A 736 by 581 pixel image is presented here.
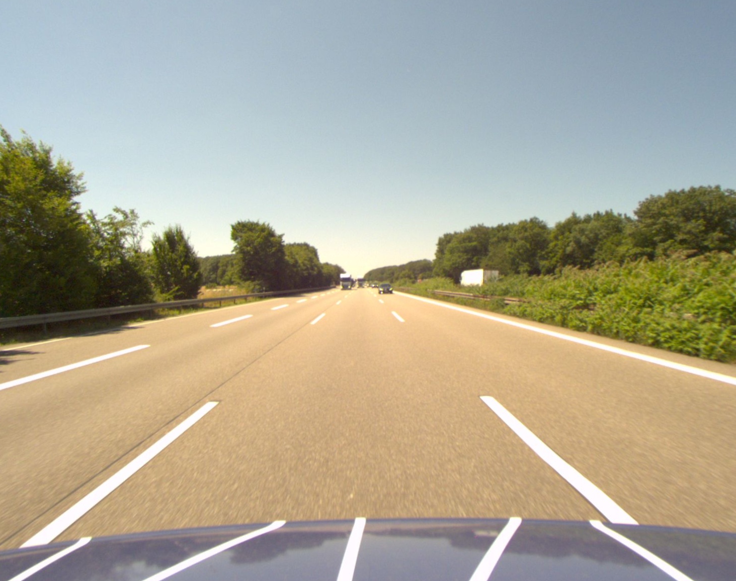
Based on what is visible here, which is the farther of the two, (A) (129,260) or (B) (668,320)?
(A) (129,260)

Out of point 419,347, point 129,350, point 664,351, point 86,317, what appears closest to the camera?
point 664,351

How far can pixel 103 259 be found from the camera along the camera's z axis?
23.0 metres

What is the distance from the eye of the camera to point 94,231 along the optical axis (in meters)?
22.3

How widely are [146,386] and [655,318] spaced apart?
1063cm

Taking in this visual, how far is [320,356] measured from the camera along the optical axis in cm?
1043

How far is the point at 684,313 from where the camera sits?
958 centimetres

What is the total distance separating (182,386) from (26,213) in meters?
14.9

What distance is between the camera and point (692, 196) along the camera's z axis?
79859mm

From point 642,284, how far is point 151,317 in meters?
21.9

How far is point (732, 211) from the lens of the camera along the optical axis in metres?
76.2

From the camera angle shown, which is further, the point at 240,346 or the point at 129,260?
the point at 129,260

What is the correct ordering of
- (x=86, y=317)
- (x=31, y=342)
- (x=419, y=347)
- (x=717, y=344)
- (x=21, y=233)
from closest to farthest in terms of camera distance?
1. (x=717, y=344)
2. (x=419, y=347)
3. (x=31, y=342)
4. (x=21, y=233)
5. (x=86, y=317)

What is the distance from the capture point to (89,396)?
719 centimetres

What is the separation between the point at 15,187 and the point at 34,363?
28.2 ft

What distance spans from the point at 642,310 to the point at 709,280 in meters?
1.47

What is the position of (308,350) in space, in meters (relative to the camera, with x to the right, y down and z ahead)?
(-1.53, 1.50, 11.51)

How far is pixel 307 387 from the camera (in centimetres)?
737

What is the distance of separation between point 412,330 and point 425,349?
13.5 feet

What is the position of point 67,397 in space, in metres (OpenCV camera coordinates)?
(-4.75, 1.68, 7.13)

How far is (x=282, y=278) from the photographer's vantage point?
66684mm

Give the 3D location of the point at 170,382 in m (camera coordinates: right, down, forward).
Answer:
(-3.49, 1.62, 7.97)

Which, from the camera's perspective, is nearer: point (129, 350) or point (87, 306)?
point (129, 350)
